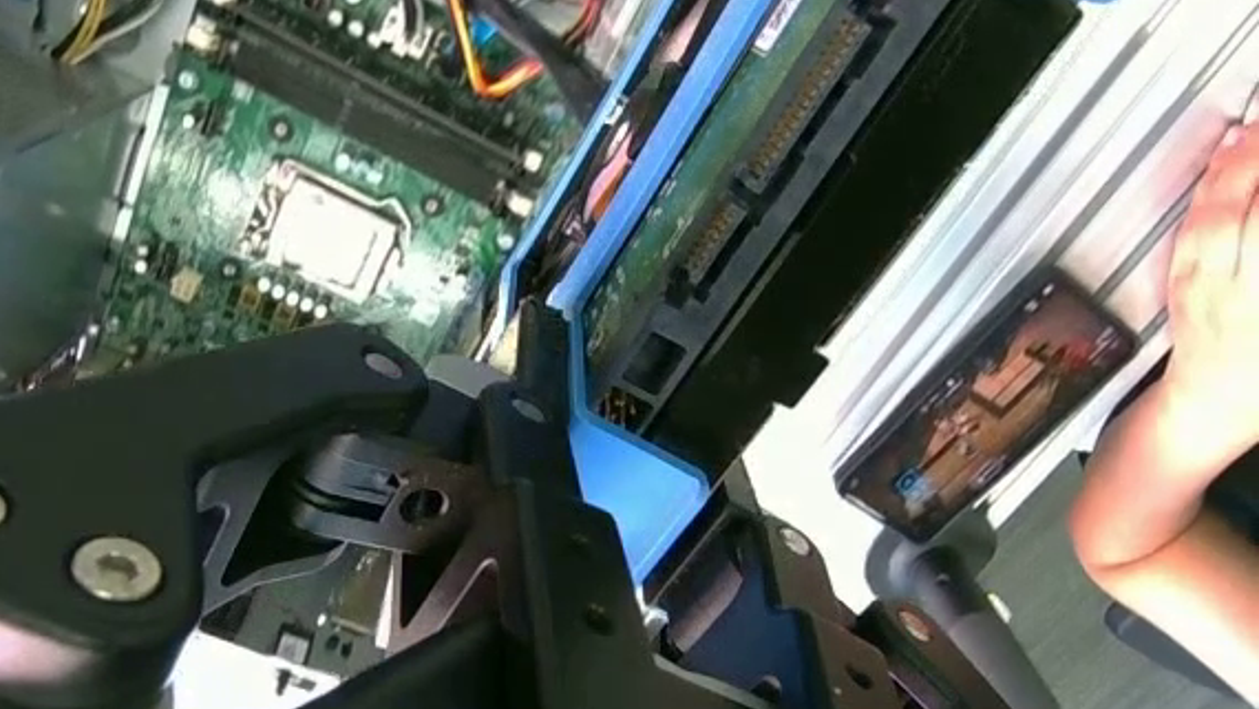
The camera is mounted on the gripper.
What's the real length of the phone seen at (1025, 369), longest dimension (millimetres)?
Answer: 160 millimetres
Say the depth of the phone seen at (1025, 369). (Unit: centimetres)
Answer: 47.1 centimetres
